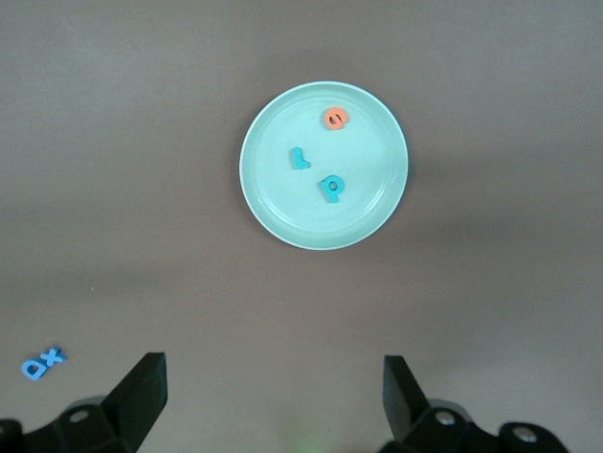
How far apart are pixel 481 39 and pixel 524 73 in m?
0.067

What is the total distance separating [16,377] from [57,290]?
0.166m

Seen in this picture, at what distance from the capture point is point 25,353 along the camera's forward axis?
525 mm

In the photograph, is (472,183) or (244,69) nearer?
(244,69)

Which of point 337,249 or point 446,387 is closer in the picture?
point 337,249

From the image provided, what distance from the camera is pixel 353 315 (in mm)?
526

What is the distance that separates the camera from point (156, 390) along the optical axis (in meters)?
0.141

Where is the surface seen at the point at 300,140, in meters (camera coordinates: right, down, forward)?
(-0.002, -0.102, 0.442)

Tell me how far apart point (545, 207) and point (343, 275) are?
0.283 meters

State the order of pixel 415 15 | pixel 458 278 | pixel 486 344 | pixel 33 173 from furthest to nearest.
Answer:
pixel 486 344, pixel 458 278, pixel 33 173, pixel 415 15

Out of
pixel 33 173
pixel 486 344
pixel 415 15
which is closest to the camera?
pixel 415 15

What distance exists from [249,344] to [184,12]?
42.7cm

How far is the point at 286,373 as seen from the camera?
0.554 meters

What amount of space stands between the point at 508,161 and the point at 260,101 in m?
0.318

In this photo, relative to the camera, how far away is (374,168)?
455 mm

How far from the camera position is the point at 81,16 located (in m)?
0.397

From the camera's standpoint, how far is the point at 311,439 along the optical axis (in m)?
0.597

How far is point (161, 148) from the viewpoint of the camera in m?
0.443

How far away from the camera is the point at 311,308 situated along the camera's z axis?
1.708 feet

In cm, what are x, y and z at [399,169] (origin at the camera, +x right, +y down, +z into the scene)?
(11.7, -6.9, 44.3)

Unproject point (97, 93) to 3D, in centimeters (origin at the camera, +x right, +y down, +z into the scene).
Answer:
(-23.3, -15.2, 42.1)

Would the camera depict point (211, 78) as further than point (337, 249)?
No

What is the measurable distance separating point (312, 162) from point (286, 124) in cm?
5.4
